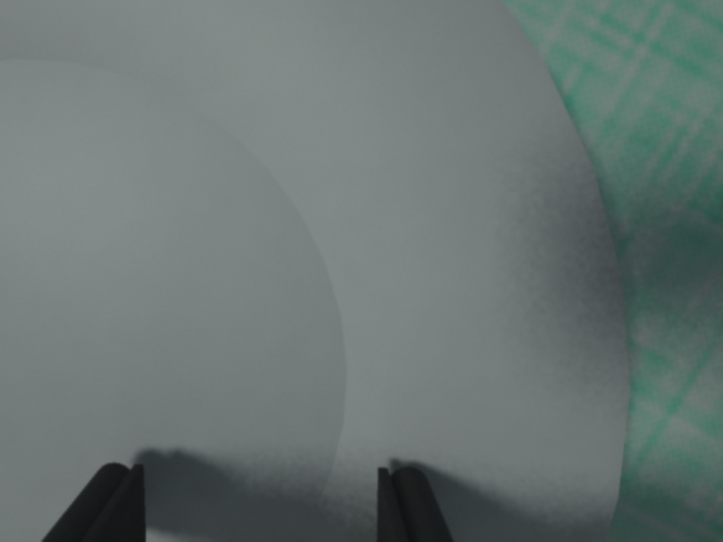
| lateral correction for the plate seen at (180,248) | left |
| Vertical fingertip aim correction toward the plate (wrist cam) | up |
| fingertip move to point (297,114) | right 0.7cm, up 7.6cm and forward 0.5cm |
| the plate distance along gripper axis | 0.9cm |
